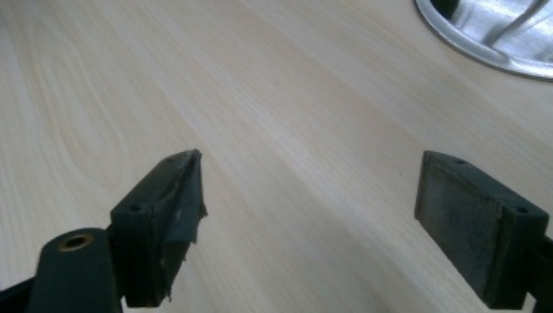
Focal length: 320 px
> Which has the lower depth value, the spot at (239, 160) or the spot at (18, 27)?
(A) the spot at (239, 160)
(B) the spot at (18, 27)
(A) the spot at (239, 160)
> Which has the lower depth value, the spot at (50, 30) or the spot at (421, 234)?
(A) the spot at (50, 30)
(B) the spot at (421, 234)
(B) the spot at (421, 234)
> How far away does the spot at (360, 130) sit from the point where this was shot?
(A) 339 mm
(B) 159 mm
(B) 159 mm
